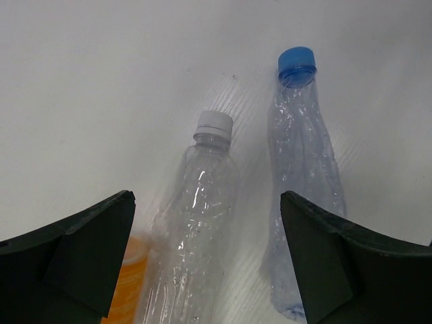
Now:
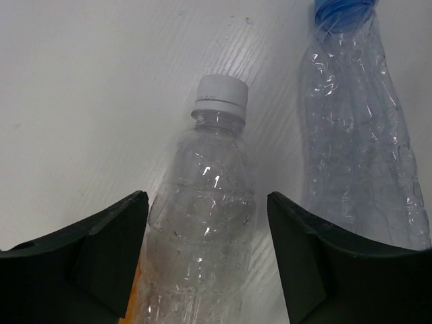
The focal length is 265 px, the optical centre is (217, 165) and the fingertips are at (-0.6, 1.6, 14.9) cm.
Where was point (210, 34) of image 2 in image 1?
[208, 84]
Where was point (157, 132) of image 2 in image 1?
[168, 151]
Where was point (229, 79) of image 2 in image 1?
[220, 113]
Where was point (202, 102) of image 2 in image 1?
[200, 128]
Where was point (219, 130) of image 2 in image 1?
[211, 148]
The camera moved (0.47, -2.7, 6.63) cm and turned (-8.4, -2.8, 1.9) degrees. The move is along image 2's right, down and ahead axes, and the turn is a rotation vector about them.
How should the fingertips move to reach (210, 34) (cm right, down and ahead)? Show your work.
Match in image 1: (208, 84)
Lens distortion: small
Without the rotation = (208, 84) rotated by (8.4, 2.8, -1.9) degrees = (217, 39)
Disparity in x = 217 - 210 = 7 px, too small to triangulate
Depth by eye ≈ 16.8 cm
Right of the camera = (x - centre x) * depth / focal length = (210 - 217) * 16.8 / 265 = -0.4 cm
Down from the camera = (y - centre y) * depth / focal length = (34 - 165) * 16.8 / 265 = -8.3 cm
Offset = (right, down, depth) - fingertips = (-0.4, -8.3, 16.8) - (-0.6, 1.6, 14.9) = (0.2, -9.9, 1.9) cm
Would closing now pinch that exact spot? no
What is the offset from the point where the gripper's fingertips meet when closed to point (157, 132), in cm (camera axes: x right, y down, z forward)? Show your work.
Match in image 1: (168, 151)
Lens distortion: small
Without the rotation = (168, 151) rotated by (8.4, 2.8, -1.9) degrees = (179, 113)
Disparity in x = 179 - 157 = 22 px
Pixels from centre = 179 - 217 = -38 px
Depth = (focal length * move right - pixels from centre * move ahead) / disparity = (265 * 0.47 - (-38) * 6.63) / 22 = (124.55 - (-251.94)) / 22 = 376.49 / 22 = 17.1 cm
Right of the camera = (x - centre x) * depth / focal length = (157 - 217) * 17.1 / 265 = -3.9 cm
Down from the camera = (y - centre y) * depth / focal length = (132 - 165) * 17.1 / 265 = -2.1 cm
Offset = (right, down, depth) - fingertips = (-3.9, -2.1, 17.1) - (-0.6, 1.6, 14.9) = (-3.3, -3.7, 2.2) cm
Would closing now pinch that exact spot? no
